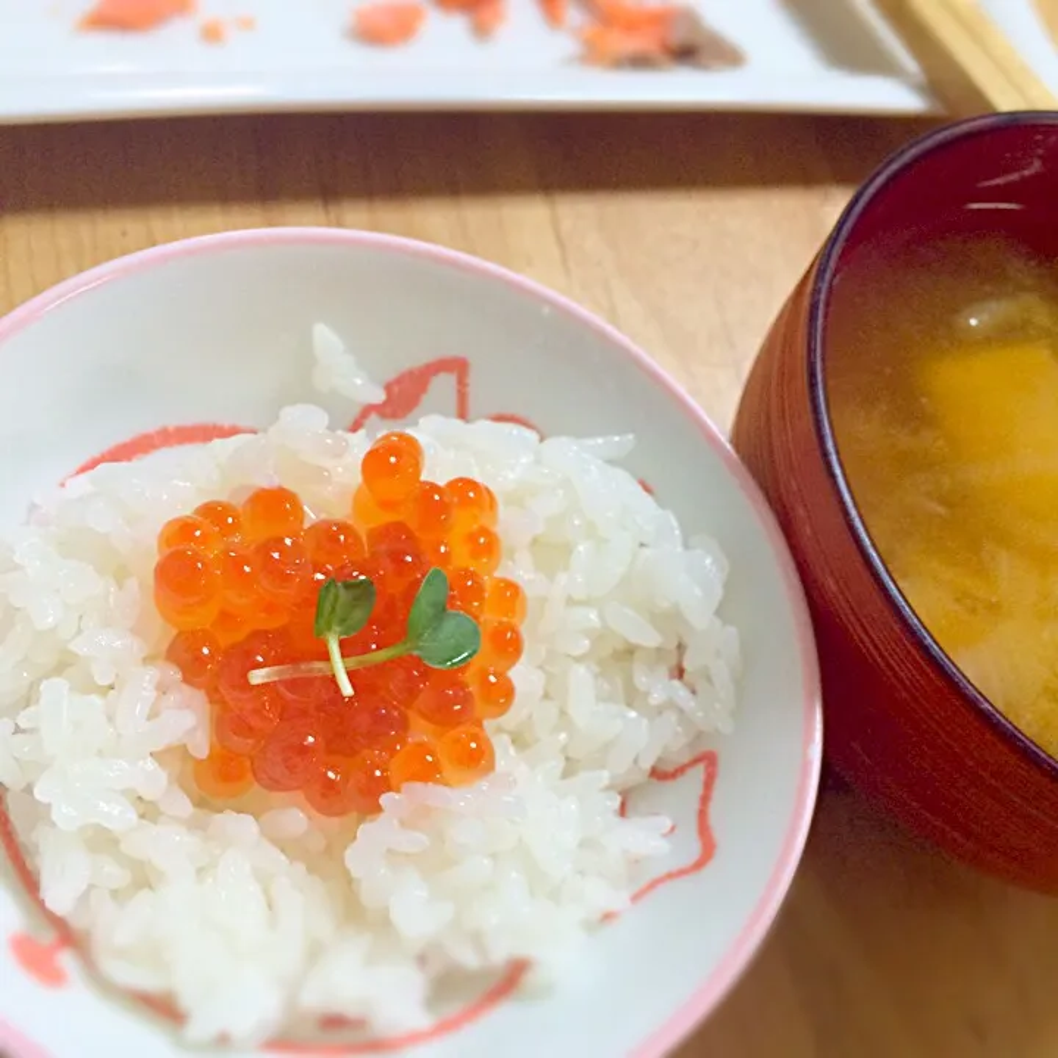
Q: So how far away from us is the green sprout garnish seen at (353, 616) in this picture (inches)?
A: Approximately 7.7 inches.
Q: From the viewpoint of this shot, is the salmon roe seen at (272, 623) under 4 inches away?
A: No.
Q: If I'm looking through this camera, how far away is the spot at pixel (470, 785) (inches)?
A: Approximately 8.0 inches.
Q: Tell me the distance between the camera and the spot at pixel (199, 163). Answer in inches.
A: Approximately 10.2 inches.
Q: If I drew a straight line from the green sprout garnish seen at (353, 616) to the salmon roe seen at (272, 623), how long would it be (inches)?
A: Approximately 0.5 inches.
